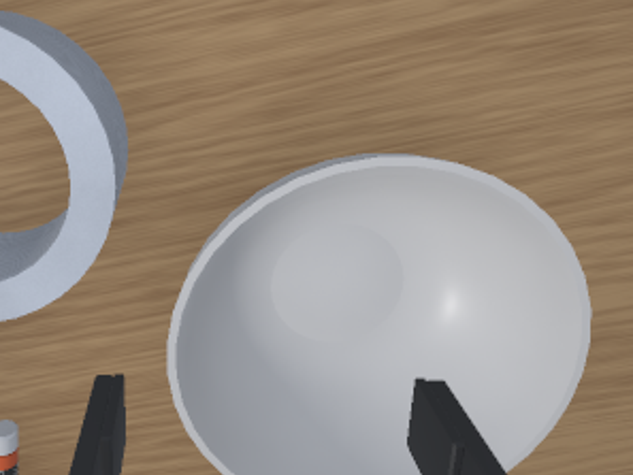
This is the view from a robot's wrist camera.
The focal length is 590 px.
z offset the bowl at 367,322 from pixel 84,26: 7.1 cm
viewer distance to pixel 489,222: 23.4 cm
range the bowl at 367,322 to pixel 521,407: 6.3 cm
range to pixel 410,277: 26.7 cm
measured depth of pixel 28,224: 22.6 cm
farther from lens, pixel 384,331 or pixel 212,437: Pixel 384,331
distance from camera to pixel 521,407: 24.9 cm
